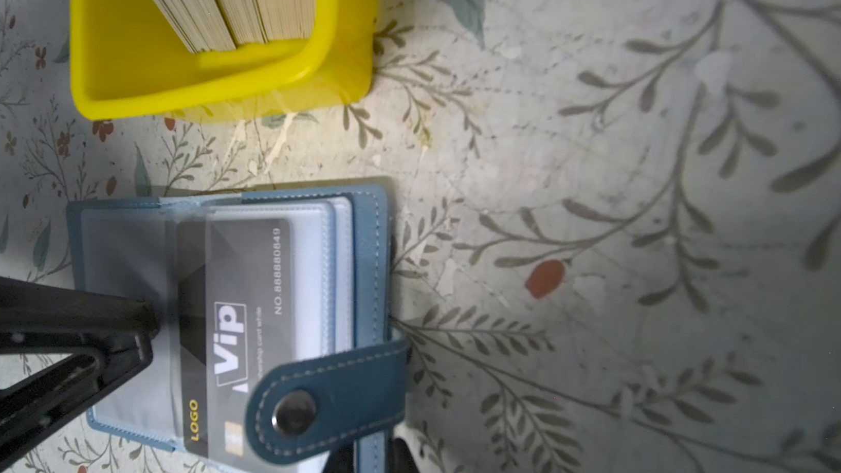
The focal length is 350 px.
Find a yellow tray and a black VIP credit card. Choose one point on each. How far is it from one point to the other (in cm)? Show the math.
Yellow tray: at (136, 73), depth ≈ 11.7 cm
Black VIP credit card: at (232, 255), depth ≈ 11.4 cm
Gap across the image ≈ 6.7 cm
Depth gap = 11.7 - 11.4 = 0.3 cm
Straight-line distance = √(gap across the image² + depth gap²) = √(6.7² + 0.3²) = 6.7 cm
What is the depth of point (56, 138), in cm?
18.8
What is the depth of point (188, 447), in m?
0.129
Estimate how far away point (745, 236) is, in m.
0.077
